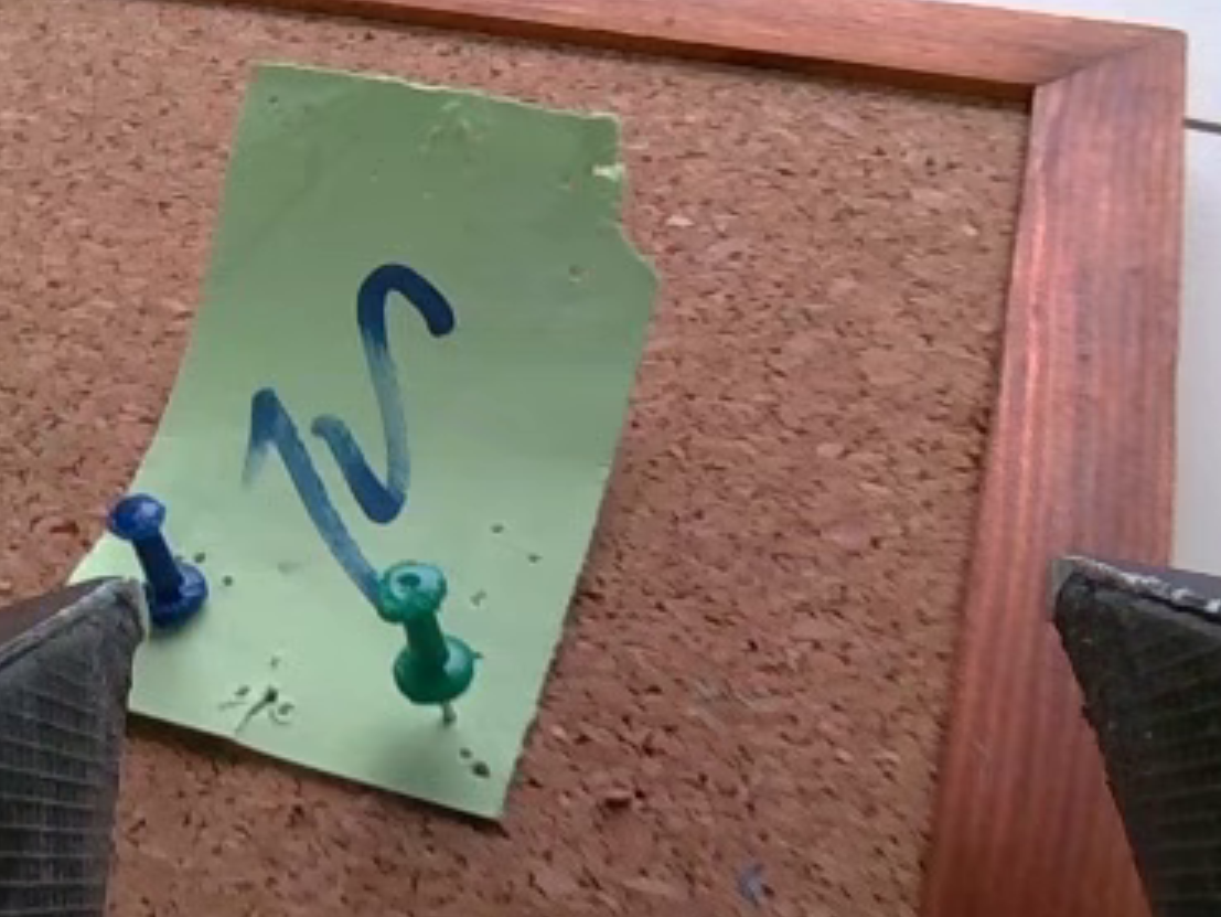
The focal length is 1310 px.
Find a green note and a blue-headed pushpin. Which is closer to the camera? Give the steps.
Green note: pixel (421, 246), depth ≈ 14.5 cm
Blue-headed pushpin: pixel (137, 518), depth ≈ 12.2 cm
Depths: 12.2 < 14.5
Closer to the camera: blue-headed pushpin
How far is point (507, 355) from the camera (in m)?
0.144
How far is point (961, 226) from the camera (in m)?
0.157
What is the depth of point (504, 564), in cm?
13.1
